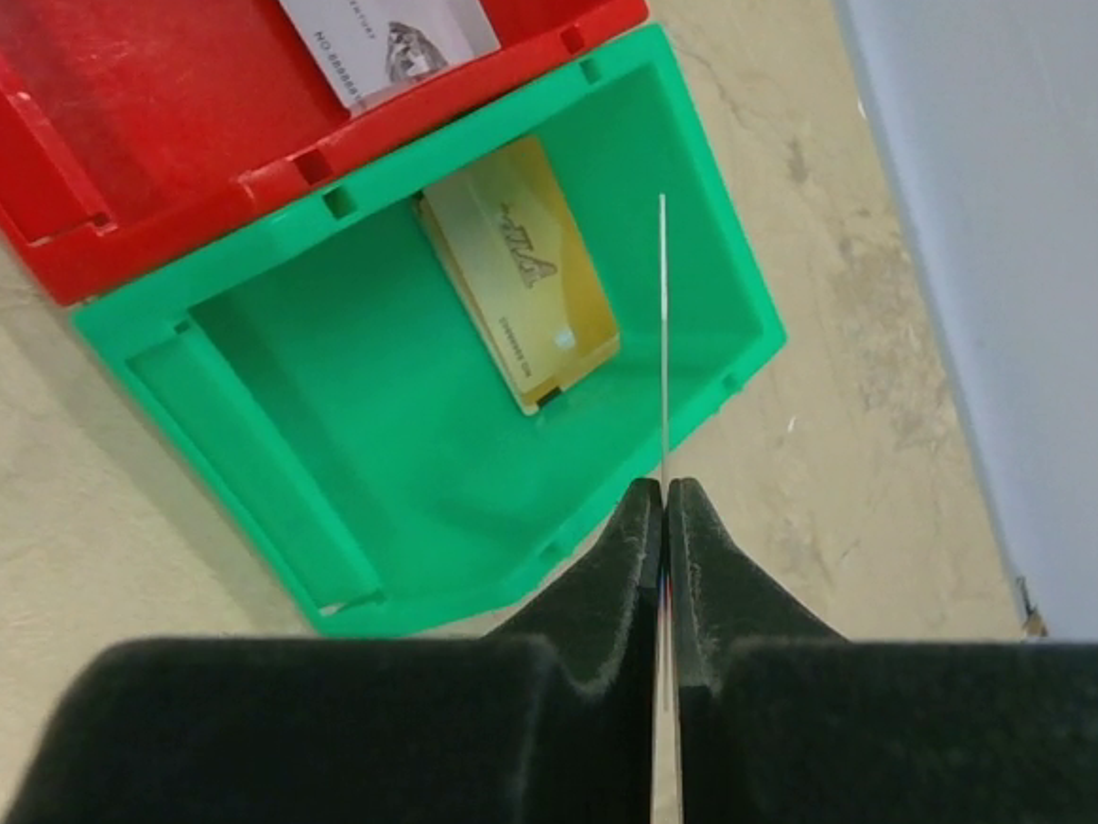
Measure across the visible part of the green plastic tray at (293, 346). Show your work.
Physical size ≈ 18.4 cm
Edges: (218, 494), (742, 231)
Apparent size = √((742 − 218)² + (494 − 231)²) = 586 px
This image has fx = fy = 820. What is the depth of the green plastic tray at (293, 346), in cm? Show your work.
Distance from the camera = focal length × physical size / apparent size = 820 × 18.4 / 586 = 25.7 cm
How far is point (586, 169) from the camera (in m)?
0.305
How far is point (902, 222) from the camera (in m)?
0.489
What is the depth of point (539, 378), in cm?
32.0
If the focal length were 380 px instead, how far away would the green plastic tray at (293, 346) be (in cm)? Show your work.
Distance from the camera = focal length × physical size / apparent size = 380 × 18.4 / 586 = 11.9 cm
